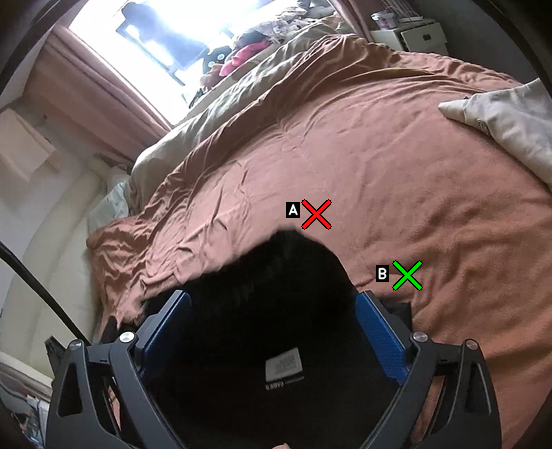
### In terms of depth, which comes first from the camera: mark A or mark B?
mark B

